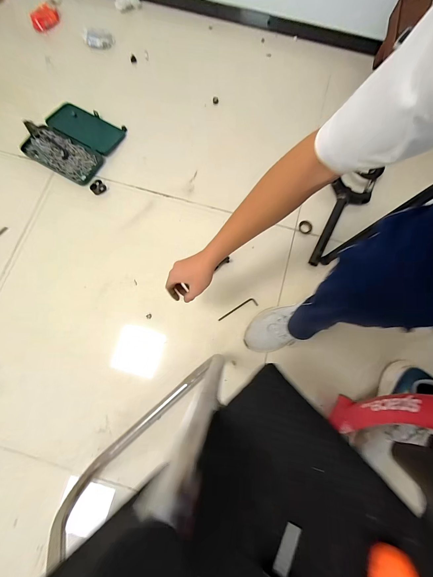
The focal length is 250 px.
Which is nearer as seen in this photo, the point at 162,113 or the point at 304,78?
the point at 162,113

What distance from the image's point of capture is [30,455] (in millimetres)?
642

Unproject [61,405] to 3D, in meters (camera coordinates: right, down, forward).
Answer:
(-0.418, 0.315, 0.686)

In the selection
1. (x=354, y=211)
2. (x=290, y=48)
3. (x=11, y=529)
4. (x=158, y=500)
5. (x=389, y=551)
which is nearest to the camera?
(x=158, y=500)

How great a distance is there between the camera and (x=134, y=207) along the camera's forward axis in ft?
2.632

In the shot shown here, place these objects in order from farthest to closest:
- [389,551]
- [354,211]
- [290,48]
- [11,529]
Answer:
[290,48] > [354,211] > [11,529] > [389,551]

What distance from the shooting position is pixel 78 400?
69.3cm

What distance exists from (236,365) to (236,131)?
834mm

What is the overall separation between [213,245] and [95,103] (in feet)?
2.622

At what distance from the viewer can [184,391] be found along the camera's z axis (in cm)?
65.5

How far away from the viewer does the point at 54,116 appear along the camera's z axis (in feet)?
2.734

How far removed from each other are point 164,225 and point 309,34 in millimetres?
903

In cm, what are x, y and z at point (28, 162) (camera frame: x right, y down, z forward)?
(-60.0, -40.4, 81.2)

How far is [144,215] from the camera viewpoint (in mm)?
802

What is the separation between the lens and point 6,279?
72.5cm

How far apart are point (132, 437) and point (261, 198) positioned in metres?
0.626

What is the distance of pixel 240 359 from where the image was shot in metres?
0.711

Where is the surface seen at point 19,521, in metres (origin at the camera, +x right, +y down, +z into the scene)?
(-0.480, 0.568, 0.620)

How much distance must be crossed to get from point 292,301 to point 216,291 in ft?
0.757

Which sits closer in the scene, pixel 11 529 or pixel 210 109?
pixel 11 529

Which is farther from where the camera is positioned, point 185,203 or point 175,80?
point 175,80

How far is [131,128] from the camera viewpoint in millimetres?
850

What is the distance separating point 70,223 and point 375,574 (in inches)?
35.88
